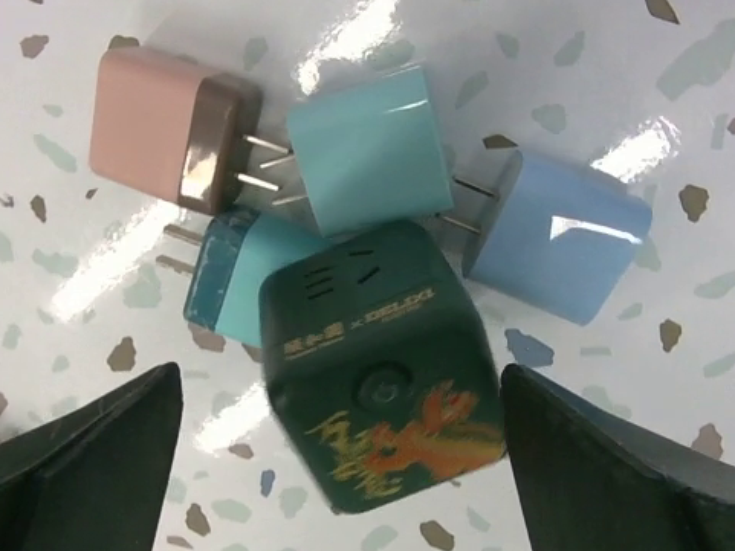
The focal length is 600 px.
Which is nearer to the camera, would you say: point (602, 121) or point (408, 273)? Return JSON.
=> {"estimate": "point (408, 273)"}
What distance separates point (147, 472) from the camera, in m? Return JSON.
=> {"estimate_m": 0.121}
quick check: point (14, 258) or point (375, 67) closer to cam? Return JSON.
=> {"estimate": "point (375, 67)"}
Give me the range from the camera to point (228, 498). (in m) Return JSON.
=> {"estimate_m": 0.272}
distance camera point (347, 190)
(in m) Return JSON.
=> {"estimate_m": 0.182}
